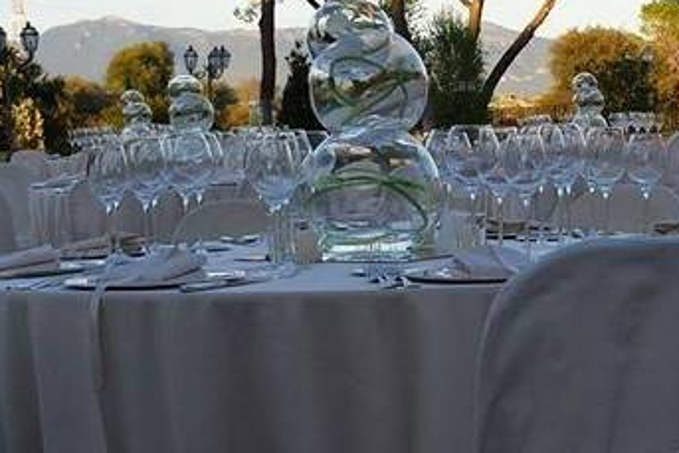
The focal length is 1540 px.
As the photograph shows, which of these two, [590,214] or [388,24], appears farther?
[590,214]

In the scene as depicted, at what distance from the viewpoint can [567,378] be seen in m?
2.01

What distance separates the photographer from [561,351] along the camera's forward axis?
2.00 meters

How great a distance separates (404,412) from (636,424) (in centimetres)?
49

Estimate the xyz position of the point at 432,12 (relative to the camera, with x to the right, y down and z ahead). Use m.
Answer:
(1.25, -2.89, 20.66)

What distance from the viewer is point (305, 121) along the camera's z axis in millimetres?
18274

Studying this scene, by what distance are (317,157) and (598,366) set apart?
3.68ft

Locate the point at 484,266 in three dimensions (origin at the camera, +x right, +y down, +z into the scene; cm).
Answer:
(23, 6, 245)

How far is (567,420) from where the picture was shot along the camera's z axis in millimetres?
2023

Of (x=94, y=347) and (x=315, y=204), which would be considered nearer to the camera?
(x=94, y=347)

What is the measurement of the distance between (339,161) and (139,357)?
25.9 inches

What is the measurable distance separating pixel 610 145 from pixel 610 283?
1319 mm

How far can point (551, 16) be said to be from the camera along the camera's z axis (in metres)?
26.9

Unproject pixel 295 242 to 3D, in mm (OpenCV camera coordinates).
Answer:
(-83, 30, 2976)

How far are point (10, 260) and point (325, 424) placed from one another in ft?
2.85

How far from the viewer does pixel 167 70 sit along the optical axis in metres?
57.4

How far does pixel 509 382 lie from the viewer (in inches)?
79.6

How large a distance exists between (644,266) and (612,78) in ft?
86.0

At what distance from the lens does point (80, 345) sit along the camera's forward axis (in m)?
2.56

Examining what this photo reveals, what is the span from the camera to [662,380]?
2.02 m

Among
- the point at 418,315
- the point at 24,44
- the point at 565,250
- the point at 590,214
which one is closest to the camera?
the point at 565,250

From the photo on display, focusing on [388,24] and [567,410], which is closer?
[567,410]

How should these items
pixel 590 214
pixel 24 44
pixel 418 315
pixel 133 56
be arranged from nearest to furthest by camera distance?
pixel 418 315 → pixel 590 214 → pixel 24 44 → pixel 133 56
